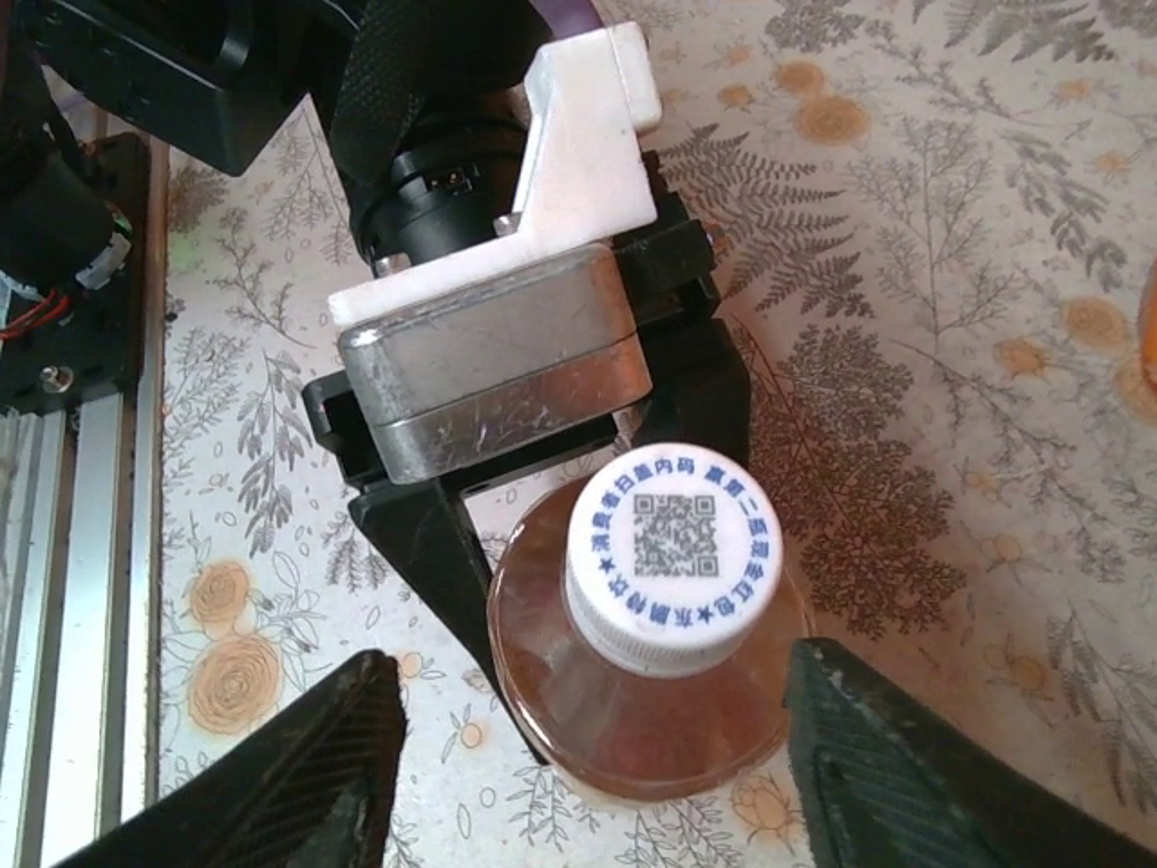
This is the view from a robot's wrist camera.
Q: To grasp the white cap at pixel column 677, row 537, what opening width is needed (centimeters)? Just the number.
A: 2.8
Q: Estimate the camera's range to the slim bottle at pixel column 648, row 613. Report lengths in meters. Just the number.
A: 0.089
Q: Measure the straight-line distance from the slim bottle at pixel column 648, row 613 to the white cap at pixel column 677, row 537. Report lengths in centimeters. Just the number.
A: 1.1
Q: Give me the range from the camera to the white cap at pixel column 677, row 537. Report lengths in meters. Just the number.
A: 0.093
